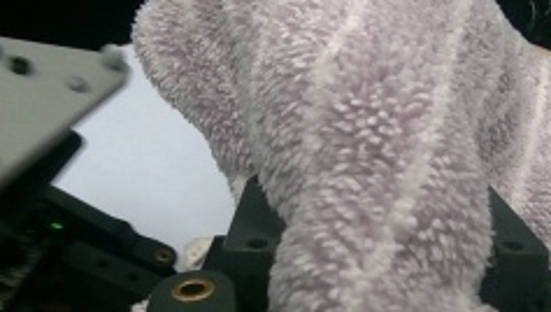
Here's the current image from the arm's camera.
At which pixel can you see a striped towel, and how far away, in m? (389, 203), 0.068m
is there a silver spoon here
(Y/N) N
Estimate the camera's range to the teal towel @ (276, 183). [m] The camera can't see the teal towel from here.
